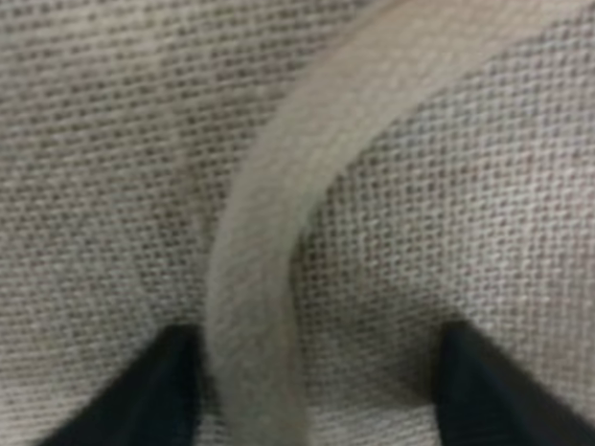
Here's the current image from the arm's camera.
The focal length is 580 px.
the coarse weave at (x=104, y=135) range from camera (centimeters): 10
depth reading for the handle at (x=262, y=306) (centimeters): 10
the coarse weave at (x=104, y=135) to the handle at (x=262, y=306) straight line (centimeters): 4
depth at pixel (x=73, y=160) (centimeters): 10
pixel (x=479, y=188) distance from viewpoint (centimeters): 10
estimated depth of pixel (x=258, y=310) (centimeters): 10
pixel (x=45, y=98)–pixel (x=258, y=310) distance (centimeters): 5
